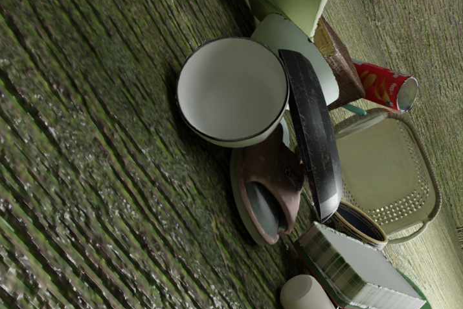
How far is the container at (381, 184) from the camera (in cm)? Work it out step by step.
Edges: (357, 114), (412, 239)
Actual span ≈ 25.7 cm
Apparent span = √((412 - 357)² + (239 - 114)²) = 137 px
Focal length ≈ 590 px
Depth = focal length · actual span / apparent span = 590 · 25.7 / 137 = 110.7 cm
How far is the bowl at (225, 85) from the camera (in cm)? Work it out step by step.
Edges: (176, 92), (288, 92)
Actual span ≈ 11.9 cm
Apparent span = 288 - 176 = 112 px
Depth = focal length · actual span / apparent span = 590 · 11.9 / 112 = 62.7 cm
